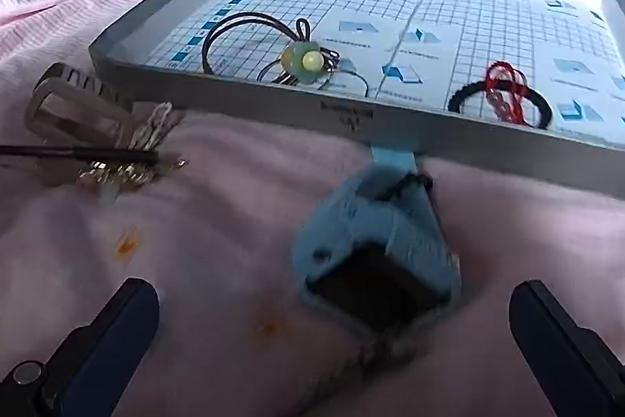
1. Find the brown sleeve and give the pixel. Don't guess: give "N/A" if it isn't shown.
N/A
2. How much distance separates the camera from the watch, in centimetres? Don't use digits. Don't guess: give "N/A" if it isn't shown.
eleven centimetres
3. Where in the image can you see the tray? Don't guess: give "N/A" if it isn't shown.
(477, 132)
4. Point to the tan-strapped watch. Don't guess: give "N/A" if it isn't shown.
N/A
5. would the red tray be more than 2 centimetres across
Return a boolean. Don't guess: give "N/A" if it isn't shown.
N/A
